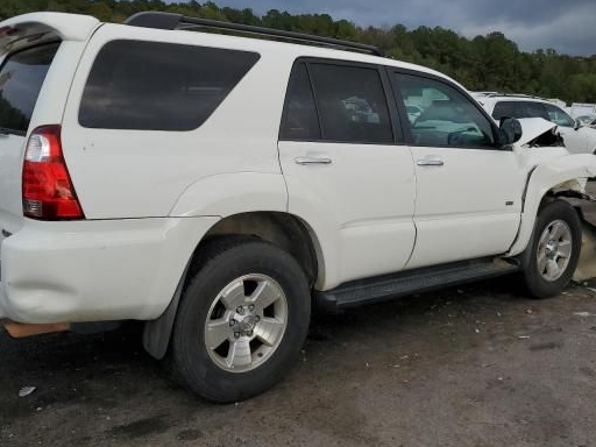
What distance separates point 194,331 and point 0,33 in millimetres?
2012

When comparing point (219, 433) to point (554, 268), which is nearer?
point (219, 433)

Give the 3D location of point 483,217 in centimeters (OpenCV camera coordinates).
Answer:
(133, -5, 451)

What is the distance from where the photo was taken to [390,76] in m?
4.07

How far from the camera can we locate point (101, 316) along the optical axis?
2.89 m

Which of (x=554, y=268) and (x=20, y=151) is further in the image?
(x=554, y=268)

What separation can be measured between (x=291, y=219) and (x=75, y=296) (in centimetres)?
125

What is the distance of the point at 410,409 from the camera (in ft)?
11.0

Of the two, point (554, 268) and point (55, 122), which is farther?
point (554, 268)

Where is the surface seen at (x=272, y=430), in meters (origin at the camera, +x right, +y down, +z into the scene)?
(-0.12, 1.01, 3.10)

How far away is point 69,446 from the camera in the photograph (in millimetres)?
2898

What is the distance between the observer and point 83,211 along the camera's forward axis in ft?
8.93

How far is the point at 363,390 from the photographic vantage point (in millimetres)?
3547

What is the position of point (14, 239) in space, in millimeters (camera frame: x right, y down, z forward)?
(-1252, 69, 2728)

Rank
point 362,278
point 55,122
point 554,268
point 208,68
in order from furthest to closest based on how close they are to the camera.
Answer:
point 554,268 > point 362,278 > point 208,68 > point 55,122

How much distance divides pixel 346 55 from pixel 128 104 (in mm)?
1539

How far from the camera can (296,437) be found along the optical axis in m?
3.03

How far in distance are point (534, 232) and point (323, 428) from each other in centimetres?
276

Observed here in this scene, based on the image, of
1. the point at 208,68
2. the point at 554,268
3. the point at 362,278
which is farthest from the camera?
the point at 554,268

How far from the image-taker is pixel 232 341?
10.7 ft

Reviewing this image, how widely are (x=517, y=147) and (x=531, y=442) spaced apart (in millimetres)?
2529

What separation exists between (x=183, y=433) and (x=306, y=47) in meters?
2.25

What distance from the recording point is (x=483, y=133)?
15.2 ft
